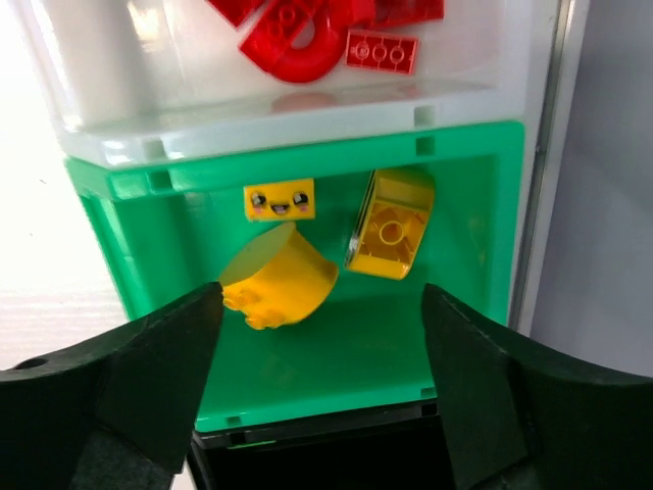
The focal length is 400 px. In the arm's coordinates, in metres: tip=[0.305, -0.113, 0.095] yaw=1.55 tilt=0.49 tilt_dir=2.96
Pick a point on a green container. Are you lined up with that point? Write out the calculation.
Green container: at (347, 368)
Spot straight below the gripper: (316, 247)
Error right in the image ≈ 0.012 m
Error up in the image ≈ -0.056 m
Image right, in the arm's axes = (cos(yaw), sin(yaw)) = (cos(1.55), sin(1.55)) = (0.021, 1.000)
Image up, in the arm's axes = (-sin(yaw), cos(yaw)) = (-1.000, 0.021)
Move = error right × image right + error up × image up = 0.012 × (0.021, 1.000) + (-0.056) × (-1.000, 0.021) = (0.056, 0.011) m
Target = tip + move = (0.305, -0.113) + (0.056, 0.011) = (0.361, -0.102) m
Distance to move = √(0.056² + 0.011²) = 0.057 m
Lined up (within 0.02 m)? 0.057 ≥ 0.02, so no
